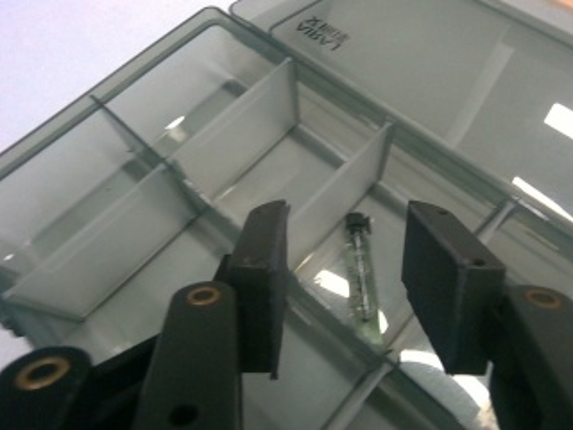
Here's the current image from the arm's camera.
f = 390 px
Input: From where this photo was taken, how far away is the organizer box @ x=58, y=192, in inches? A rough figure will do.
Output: The depth is 7in.
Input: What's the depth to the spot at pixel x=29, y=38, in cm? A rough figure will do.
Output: The spot at pixel x=29, y=38 sits about 23cm away.
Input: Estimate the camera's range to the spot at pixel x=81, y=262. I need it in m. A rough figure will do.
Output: I'd estimate 0.14m.
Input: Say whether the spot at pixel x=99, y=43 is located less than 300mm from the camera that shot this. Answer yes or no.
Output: Yes
